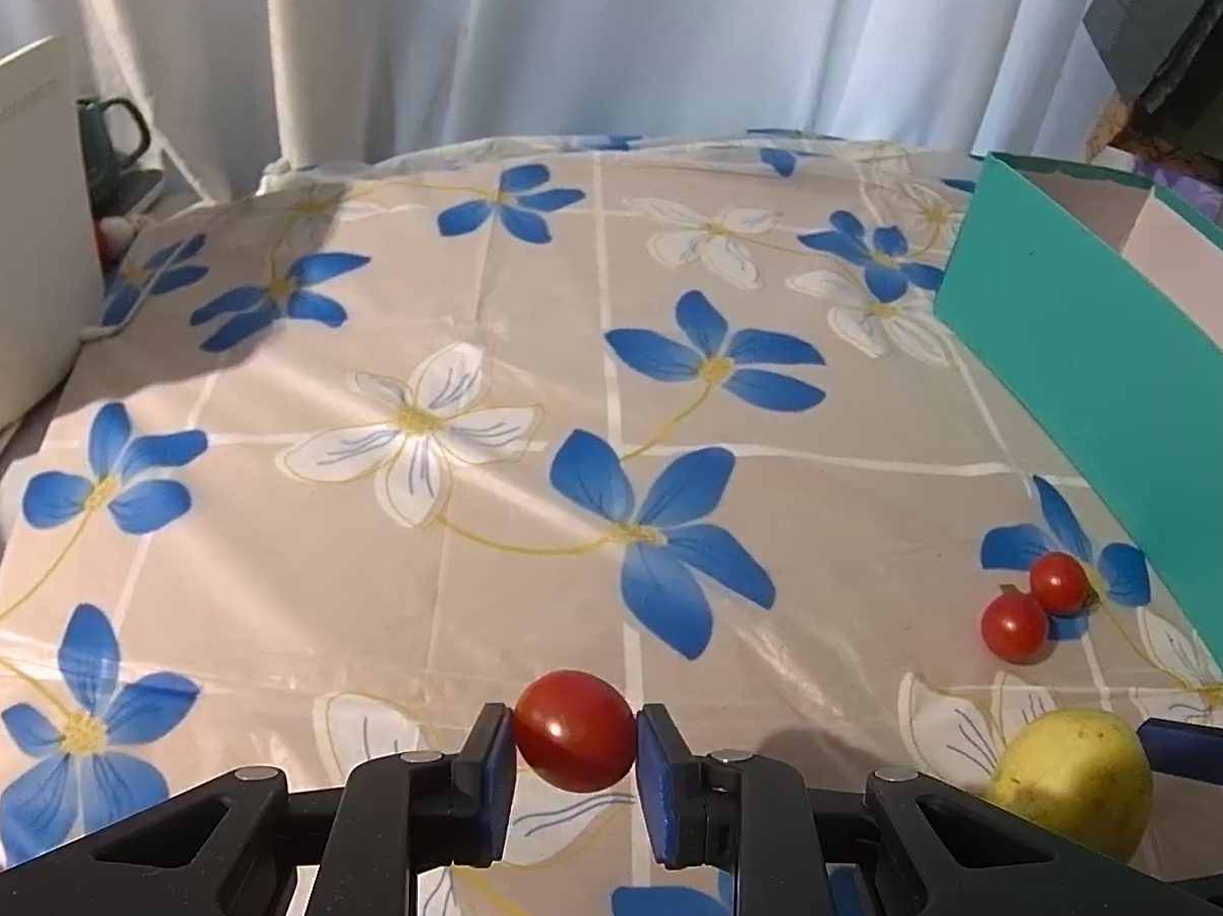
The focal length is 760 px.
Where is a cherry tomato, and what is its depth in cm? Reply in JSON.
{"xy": [570, 720], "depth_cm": 13.9}
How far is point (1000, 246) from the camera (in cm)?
33.9
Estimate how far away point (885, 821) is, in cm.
8.1
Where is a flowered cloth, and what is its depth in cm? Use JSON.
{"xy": [413, 437], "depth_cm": 32.2}
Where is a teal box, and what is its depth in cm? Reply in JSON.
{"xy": [1194, 391], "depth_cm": 24.7}
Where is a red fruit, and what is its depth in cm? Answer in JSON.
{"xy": [1014, 624], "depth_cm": 25.2}
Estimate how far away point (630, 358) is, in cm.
36.1
